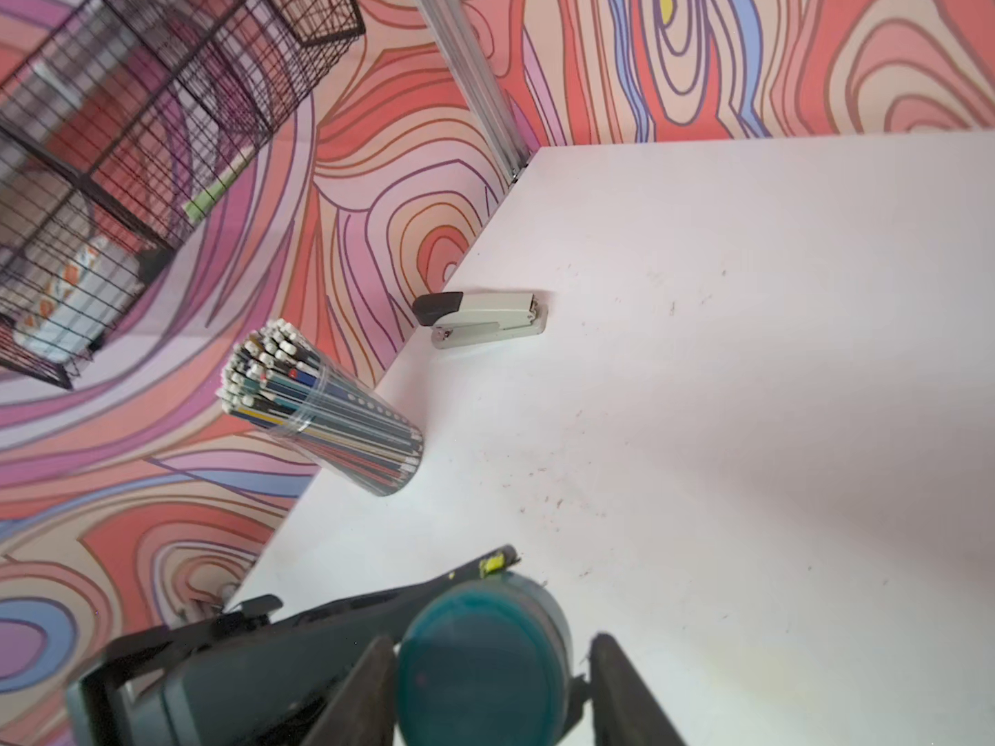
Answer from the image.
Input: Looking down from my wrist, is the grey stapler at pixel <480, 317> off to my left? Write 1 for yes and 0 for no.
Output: 1
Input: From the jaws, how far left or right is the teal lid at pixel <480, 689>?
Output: left by 0.4 cm
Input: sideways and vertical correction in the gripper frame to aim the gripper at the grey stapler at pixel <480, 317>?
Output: left by 2.3 cm and down by 6.3 cm
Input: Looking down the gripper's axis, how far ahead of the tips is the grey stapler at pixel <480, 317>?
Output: 42.2 cm
